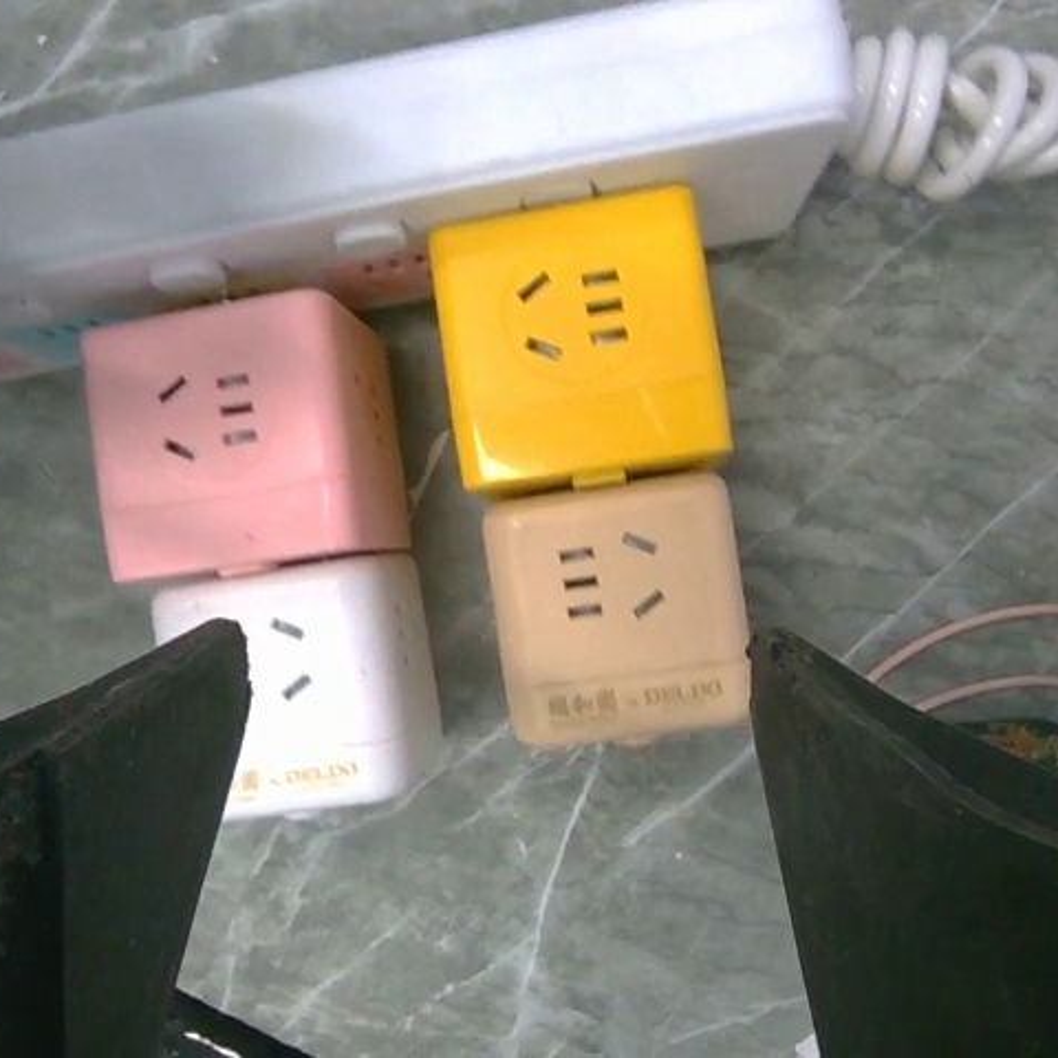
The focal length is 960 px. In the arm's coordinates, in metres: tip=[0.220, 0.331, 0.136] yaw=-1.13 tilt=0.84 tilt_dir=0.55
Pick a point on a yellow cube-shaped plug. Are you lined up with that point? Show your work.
Yellow cube-shaped plug: pixel (580, 347)
Going straight down, the gripper lands at: (543, 595)
Error right in the picture ≈ 0.009 m
Error up in the picture ≈ 0.055 m
Picture right, in the arm's axes = (cos(yaw), sin(yaw)) = (cos(-1.13), sin(-1.13)) = (0.427, -0.904)
Picture up, in the arm's axes = (-sin(yaw), cos(yaw)) = (0.904, 0.427)
Move = error right · picture right + error up · picture up = 0.009 · (0.427, -0.904) + 0.055 · (0.904, 0.427) = (0.054, 0.015) m
New position = tip + move = (0.220, 0.331) + (0.054, 0.015) = (0.274, 0.346) m
Distance to move = √(0.054² + 0.015²) = 0.056 m
Lined up (within 0.02 m)? 0.056 ≥ 0.02, so no
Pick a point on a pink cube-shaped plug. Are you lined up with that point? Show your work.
Pink cube-shaped plug: pixel (236, 391)
Going straight down, the gripper lands at: (543, 595)
Error right in the picture ≈ -0.069 m
Error up in the picture ≈ 0.047 m
Picture right, in the arm's axes = (cos(yaw), sin(yaw)) = (cos(-1.13), sin(-1.13)) = (0.427, -0.904)
Picture up, in the arm's axes = (-sin(yaw), cos(yaw)) = (0.904, 0.427)
Move = error right · picture right + error up · picture up = -0.069 · (0.427, -0.904) + 0.047 · (0.904, 0.427) = (0.013, 0.082) m
New position = tip + move = (0.220, 0.331) + (0.013, 0.082) = (0.233, 0.413) m
Distance to move = √(0.013² + 0.082²) = 0.083 m
Lined up (within 0.02 m)? 0.083 ≥ 0.02, so no
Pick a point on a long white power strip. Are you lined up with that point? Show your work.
Long white power strip: pixel (276, 186)
Going straight down, the gripper lands at: (543, 595)
Error right in the picture ≈ -0.053 m
Error up in the picture ≈ 0.088 m
Picture right, in the arm's axes = (cos(yaw), sin(yaw)) = (cos(-1.13), sin(-1.13)) = (0.427, -0.904)
Picture up, in the arm's axes = (-sin(yaw), cos(yaw)) = (0.904, 0.427)
Move = error right · picture right + error up · picture up = -0.053 · (0.427, -0.904) + 0.088 · (0.904, 0.427) = (0.057, 0.085) m
New position = tip + move = (0.220, 0.331) + (0.057, 0.085) = (0.277, 0.416) m
Distance to move = √(0.057² + 0.085²) = 0.102 m
Lined up (within 0.02 m)? 0.102 ≥ 0.02, so no
